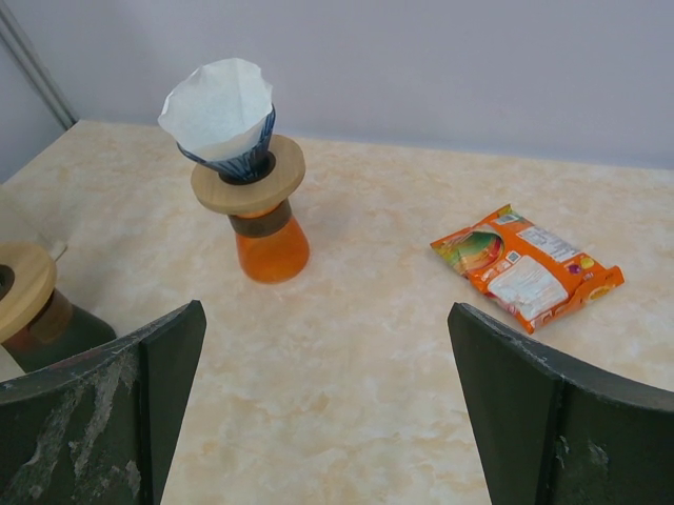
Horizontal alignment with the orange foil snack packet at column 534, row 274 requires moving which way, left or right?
My answer: right.

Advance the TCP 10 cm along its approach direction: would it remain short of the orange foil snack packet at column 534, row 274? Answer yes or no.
Yes.

